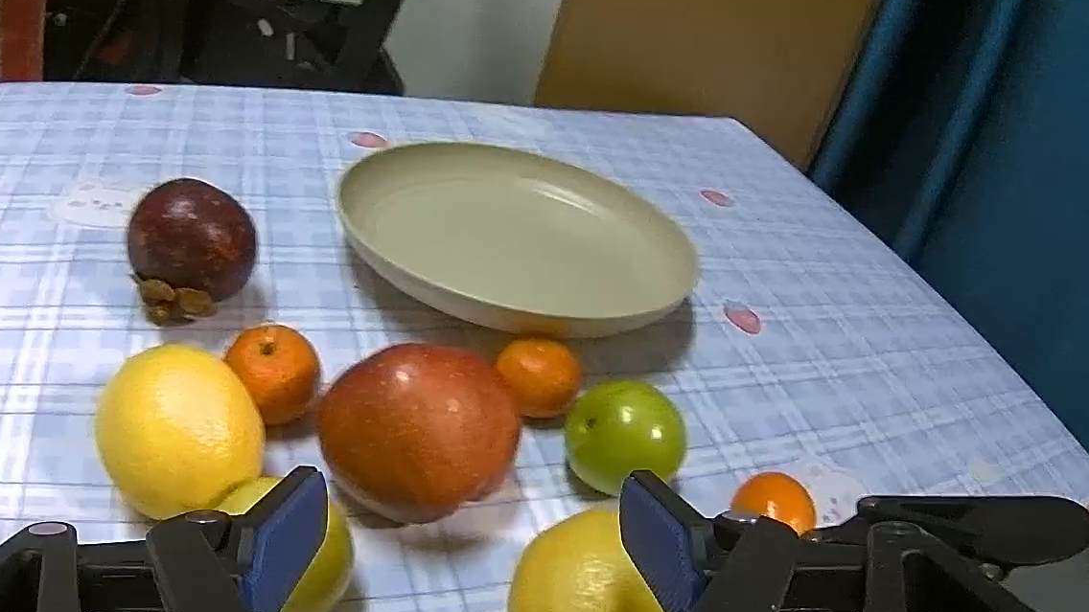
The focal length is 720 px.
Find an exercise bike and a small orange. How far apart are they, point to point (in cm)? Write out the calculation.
Exercise bike: pixel (128, 13), depth ≈ 108.5 cm
Small orange: pixel (272, 359), depth ≈ 25.6 cm
Offset across the image ≈ 75.6 cm
Depth offset = 108.5 − 25.6 = 82.9 cm
Total distance = √(offset across the image² + depth offset²) = √(75.6² + 82.9²) = 112.2 cm
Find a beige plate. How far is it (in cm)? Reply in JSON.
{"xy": [501, 238], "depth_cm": 39.9}
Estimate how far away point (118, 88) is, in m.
0.481
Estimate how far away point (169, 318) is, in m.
0.287
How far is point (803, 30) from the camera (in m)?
0.642
